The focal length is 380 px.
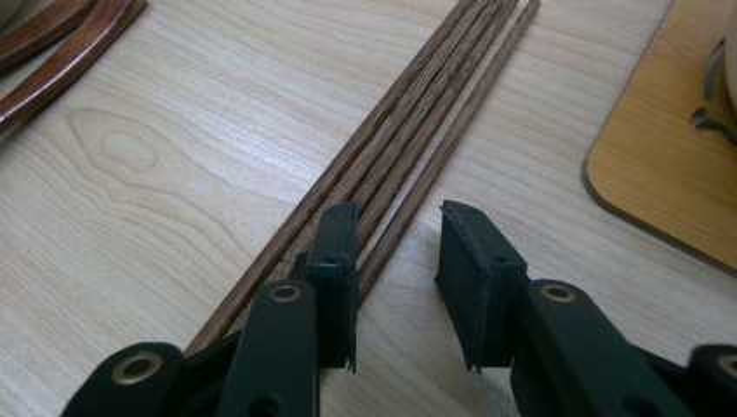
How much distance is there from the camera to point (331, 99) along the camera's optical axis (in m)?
0.138

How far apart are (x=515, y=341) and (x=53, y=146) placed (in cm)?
16.5

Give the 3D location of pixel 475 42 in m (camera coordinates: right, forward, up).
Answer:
(0.040, 0.140, 0.062)

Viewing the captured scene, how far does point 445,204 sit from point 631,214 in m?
0.063

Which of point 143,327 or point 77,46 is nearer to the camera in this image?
point 143,327

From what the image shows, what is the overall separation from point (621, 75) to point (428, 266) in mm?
100

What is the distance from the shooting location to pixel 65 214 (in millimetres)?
128

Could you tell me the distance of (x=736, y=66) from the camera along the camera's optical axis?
0.350ft

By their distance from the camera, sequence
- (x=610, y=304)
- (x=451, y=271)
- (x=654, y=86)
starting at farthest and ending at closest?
1. (x=654, y=86)
2. (x=610, y=304)
3. (x=451, y=271)

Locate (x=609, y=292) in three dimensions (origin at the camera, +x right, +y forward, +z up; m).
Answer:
(0.070, 0.109, -0.025)

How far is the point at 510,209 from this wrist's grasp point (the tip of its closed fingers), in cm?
3.8

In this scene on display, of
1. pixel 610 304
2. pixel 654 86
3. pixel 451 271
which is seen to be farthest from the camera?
pixel 654 86

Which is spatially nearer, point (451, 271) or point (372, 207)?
point (451, 271)

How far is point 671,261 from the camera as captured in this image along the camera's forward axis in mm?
111

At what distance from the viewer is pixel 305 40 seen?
5.84 inches

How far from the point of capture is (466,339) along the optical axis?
78 mm

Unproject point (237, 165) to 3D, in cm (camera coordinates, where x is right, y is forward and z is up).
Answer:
(-4.5, 13.1, 1.5)

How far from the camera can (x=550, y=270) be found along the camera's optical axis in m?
0.112

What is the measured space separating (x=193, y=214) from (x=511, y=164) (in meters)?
0.107

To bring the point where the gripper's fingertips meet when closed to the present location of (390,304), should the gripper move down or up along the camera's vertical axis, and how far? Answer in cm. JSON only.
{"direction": "down", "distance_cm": 2.2}

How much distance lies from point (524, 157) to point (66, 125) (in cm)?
16.6

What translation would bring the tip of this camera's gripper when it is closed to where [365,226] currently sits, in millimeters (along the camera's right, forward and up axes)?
(-9, 4, 1)

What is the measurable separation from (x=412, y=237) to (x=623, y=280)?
2.46 inches

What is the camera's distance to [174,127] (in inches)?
5.42

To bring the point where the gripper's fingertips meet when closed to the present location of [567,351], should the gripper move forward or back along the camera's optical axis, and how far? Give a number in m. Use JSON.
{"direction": "back", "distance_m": 0.059}

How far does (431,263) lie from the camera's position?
0.378ft
